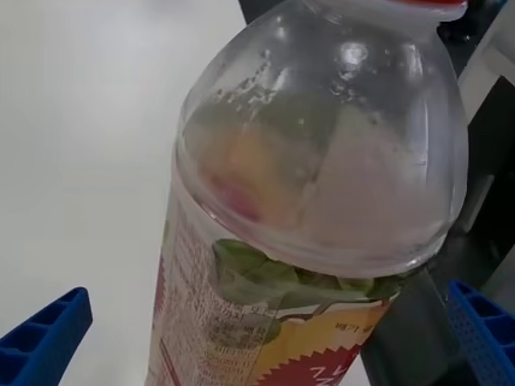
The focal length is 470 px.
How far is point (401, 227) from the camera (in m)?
0.090
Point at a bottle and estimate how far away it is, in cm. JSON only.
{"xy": [313, 166], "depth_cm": 8.5}
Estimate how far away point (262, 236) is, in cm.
8.9
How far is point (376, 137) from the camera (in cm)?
8.5
